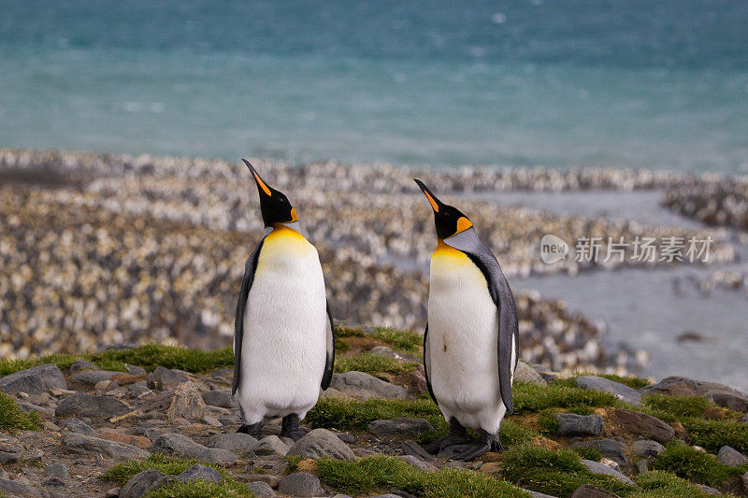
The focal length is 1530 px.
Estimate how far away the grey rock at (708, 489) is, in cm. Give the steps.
Endpoints: (695, 485), (721, 493)
True size ≈ 18.0 cm
Size in the image = √((721 - 695)² + (493 - 485)²) = 27 px
Distance = focal length × true size / size in the image = 1530 × 18.0 / 27 = 1020.0 cm
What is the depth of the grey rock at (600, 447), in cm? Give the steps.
Endpoints: (574, 443), (626, 463)
True size ≈ 39.7 cm
Size in the image = √((626 - 574)² + (463 - 443)²) = 56 px
Distance = focal length × true size / size in the image = 1530 × 39.7 / 56 = 1084.7 cm
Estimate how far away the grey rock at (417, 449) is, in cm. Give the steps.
Endpoints: (401, 446), (433, 456)
True size ≈ 22.9 cm
Size in the image = √((433 - 401)² + (456 - 446)²) = 34 px
Distance = focal length × true size / size in the image = 1530 × 22.9 / 34 = 1030.5 cm
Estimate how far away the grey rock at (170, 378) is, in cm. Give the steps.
Endpoints: (150, 372), (188, 380)
True size ≈ 34.8 cm
Size in the image = √((188 - 150)² + (380 - 372)²) = 39 px
Distance = focal length × true size / size in the image = 1530 × 34.8 / 39 = 1365.2 cm
